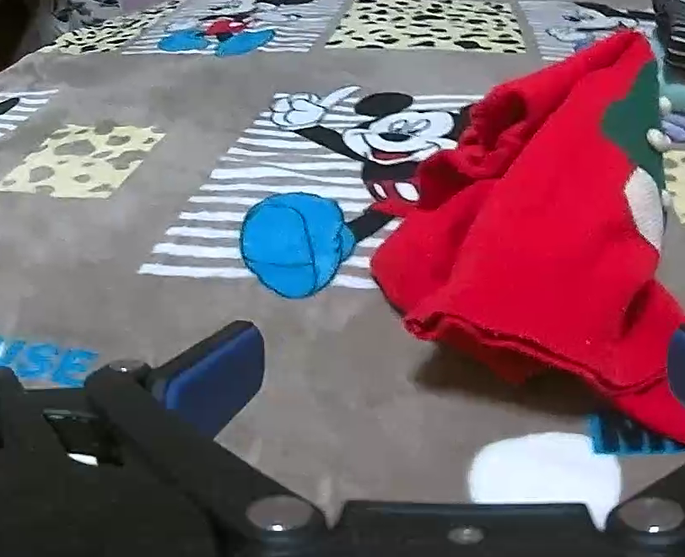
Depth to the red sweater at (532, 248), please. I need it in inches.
It's about 11.2 in away.

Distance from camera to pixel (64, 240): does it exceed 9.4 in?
yes

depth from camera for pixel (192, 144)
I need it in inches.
About 22.5 in.

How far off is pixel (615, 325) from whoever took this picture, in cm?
Roughly 27.2 cm from the viewpoint.

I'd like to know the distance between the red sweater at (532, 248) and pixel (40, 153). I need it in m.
That's roughly 0.504 m.

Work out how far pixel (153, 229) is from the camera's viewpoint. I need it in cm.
Its depth is about 45.7 cm.

